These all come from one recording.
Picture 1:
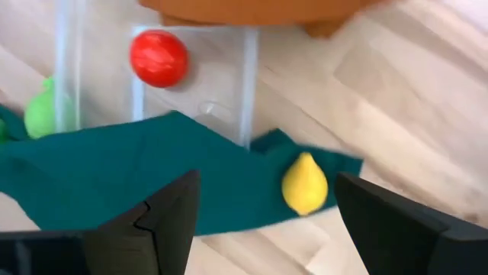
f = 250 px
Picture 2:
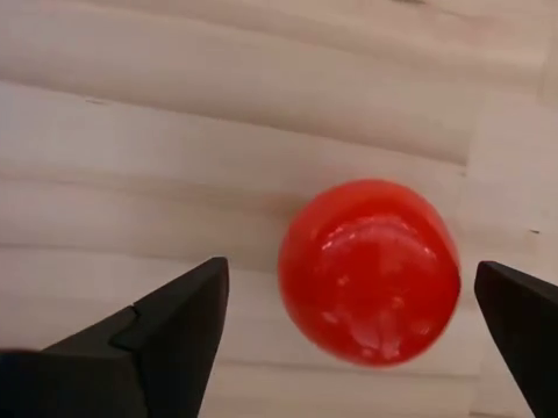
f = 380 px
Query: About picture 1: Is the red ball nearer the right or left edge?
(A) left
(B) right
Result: A
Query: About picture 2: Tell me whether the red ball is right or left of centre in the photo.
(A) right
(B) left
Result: A
